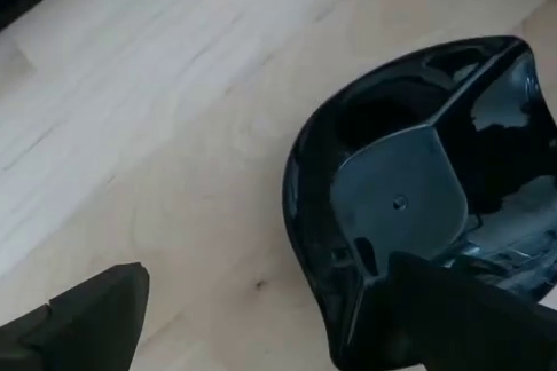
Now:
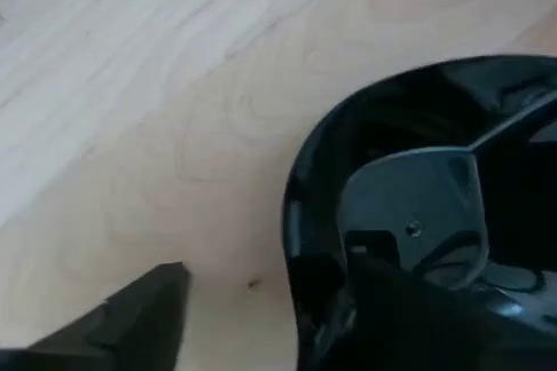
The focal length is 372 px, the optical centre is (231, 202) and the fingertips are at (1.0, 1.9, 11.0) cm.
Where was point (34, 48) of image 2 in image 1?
[63, 92]
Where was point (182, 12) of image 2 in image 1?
[187, 56]
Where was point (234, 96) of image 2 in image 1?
[234, 124]
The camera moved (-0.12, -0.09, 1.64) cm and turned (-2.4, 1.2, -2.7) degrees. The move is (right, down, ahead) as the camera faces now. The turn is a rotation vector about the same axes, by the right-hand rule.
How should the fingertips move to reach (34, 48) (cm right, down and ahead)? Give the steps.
In image 1: (63, 92)
Lens distortion: small
Corrected for the turn = (63, 92) rotated by (2.4, -1.2, 2.7) degrees = (57, 65)
Disparity in x = 57 - 34 = 23 px
Pixels from centre = 57 - 231 = -174 px
Depth = (focal length · move right - pixels from centre · move ahead) / disparity = (372 · (-0.12) - (-174) · 1.64) / 23 = (-44.64 - (-285.36)) / 23 = 240.72 / 23 = 10.5 cm
Right of the camera = (x - centre x) · depth / focal length = (34 - 231) · 10.5 / 372 = -5.6 cm
Down from the camera = (y - centre y) · depth / focal length = (48 - 202) · 10.5 / 372 = -4.3 cm
From the fingertips = (right, down, depth) - fingertips = (-5.6, -4.3, 10.5) - (1.0, 1.9, 11.0) = (-6.6, -6.2, -0.5) cm
Is that point where the fingertips would close? no
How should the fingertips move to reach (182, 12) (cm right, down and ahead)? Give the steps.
In image 1: (187, 56)
Lens distortion: small
Corrected for the turn = (187, 56) rotated by (2.4, -1.2, 2.7) degrees = (186, 35)
Disparity in y = 35 - 12 = 23 px
Pixels from centre = 35 - 202 = -167 px
Depth = (focal length · move down - pixels from centre · move ahead) / disparity = (372 · (-0.09) - (-167) · 1.64) / 23 = (-33.48 - (-273.88)) / 23 = 240.4 / 23 = 10.5 cm
Right of the camera = (x - centre x) · depth / focal length = (182 - 231) · 10.5 / 372 = -1.4 cm
Down from the camera = (y - centre y) · depth / focal length = (12 - 202) · 10.5 / 372 = -5.4 cm
From the fingertips = (right, down, depth) - fingertips = (-1.4, -5.4, 10.5) - (1.0, 1.9, 11.0) = (-2.4, -7.3, -0.5) cm
Is that point where the fingertips would close? no
